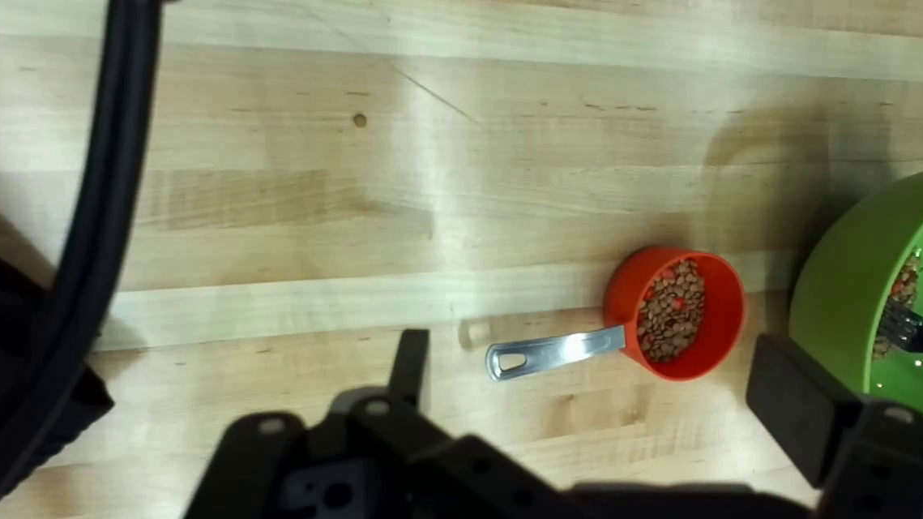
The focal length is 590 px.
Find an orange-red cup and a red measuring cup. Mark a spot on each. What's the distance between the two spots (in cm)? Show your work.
Orange-red cup: pixel (651, 260), depth ≈ 32.2 cm
Red measuring cup: pixel (551, 351), depth ≈ 30.4 cm
Difference across the image ≈ 7.4 cm
Depth difference = 32.2 − 30.4 = 1.8 cm
Distance = √(difference across the image² + depth difference²) = √(7.4² + 1.8²) = 7.6 cm
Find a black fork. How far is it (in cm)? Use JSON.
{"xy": [903, 327], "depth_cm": 39.3}
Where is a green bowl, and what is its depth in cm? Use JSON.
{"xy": [835, 290], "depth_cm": 32.1}
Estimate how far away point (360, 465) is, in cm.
11.0
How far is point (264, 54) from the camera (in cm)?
26.5
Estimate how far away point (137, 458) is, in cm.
28.4
